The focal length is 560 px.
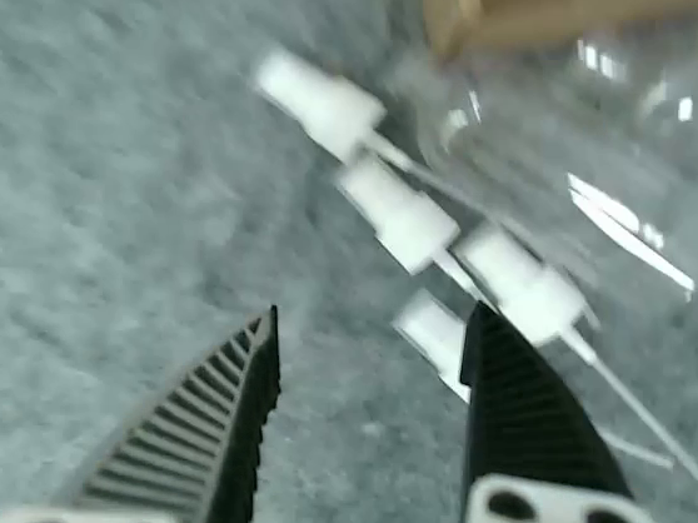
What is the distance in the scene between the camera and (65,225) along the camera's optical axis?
0.675 ft

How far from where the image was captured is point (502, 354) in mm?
112

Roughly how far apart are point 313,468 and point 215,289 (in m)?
0.074

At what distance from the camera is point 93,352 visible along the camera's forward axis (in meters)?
0.205

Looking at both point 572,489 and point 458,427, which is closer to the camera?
point 572,489

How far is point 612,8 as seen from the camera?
156 mm

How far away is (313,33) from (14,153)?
0.119 m

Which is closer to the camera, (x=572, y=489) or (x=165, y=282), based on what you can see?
(x=572, y=489)

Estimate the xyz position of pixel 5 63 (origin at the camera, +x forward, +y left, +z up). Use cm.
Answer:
(21.0, 12.9, 7.4)

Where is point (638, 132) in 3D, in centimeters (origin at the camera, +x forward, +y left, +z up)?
(19.7, -10.0, 4.5)

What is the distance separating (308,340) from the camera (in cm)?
20.2

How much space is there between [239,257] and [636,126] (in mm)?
146

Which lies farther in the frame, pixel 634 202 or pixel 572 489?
pixel 634 202

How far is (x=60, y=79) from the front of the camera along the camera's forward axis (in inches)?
8.21

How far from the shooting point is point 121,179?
20.5 centimetres

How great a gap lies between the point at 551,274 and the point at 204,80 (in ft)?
0.456

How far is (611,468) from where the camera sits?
0.275 feet

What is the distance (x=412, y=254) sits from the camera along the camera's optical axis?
182 millimetres

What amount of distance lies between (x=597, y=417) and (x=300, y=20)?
0.176 meters

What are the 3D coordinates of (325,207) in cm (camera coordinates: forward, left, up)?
(20.1, 0.8, 1.9)
